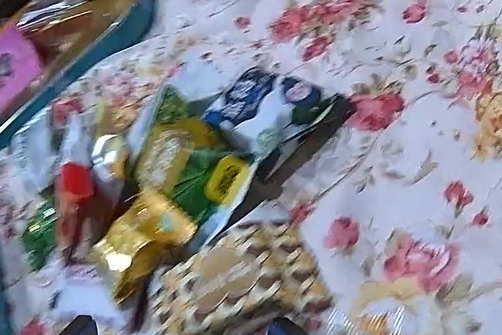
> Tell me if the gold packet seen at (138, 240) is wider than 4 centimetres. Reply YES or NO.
NO
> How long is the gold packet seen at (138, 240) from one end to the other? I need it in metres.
Roughly 0.043 metres
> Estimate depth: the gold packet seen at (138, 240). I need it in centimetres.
Roughly 19.8 centimetres
